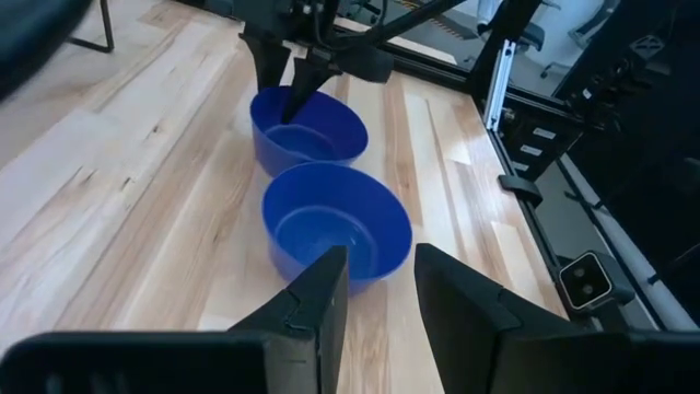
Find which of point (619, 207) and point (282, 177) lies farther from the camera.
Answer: Point (619, 207) lies farther out.
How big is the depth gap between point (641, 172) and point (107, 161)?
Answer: Point (641, 172) is 185.8 centimeters farther back.
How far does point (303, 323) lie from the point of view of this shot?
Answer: 6.0 centimeters from the camera.
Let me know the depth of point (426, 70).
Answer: It's about 64.3 centimeters away.
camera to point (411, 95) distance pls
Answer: It's about 59.0 centimeters away.
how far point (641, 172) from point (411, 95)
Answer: I'd say 230.5 centimeters.
